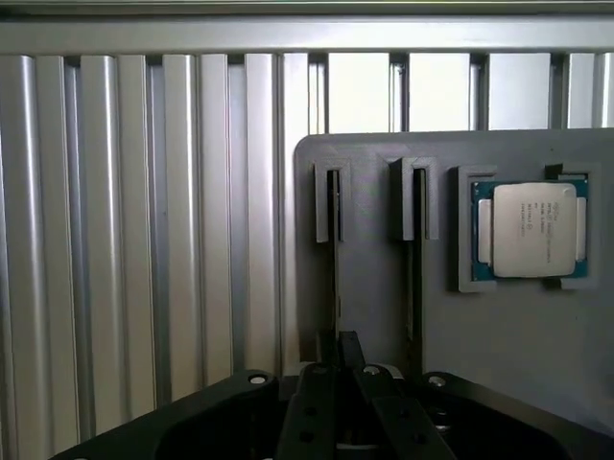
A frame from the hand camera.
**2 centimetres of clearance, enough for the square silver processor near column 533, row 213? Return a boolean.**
False

